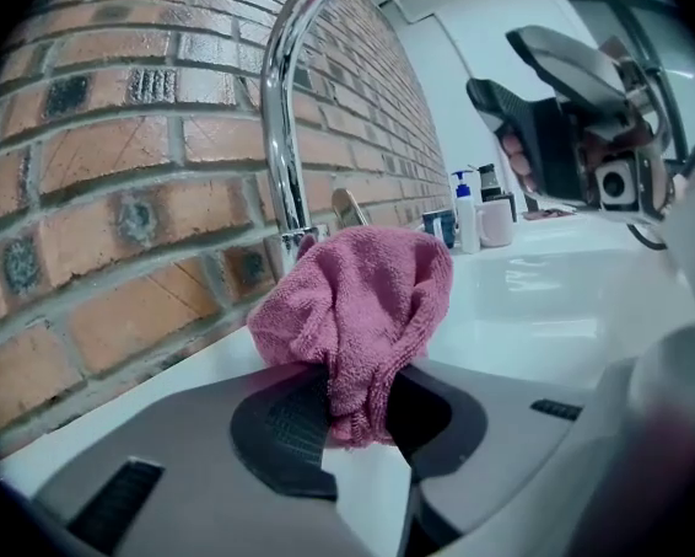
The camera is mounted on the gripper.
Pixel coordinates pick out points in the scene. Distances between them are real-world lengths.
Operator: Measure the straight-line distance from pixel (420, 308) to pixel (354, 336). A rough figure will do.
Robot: around 3 cm
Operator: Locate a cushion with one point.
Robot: This photo doesn't show any cushion.
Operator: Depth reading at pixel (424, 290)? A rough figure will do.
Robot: around 8 cm
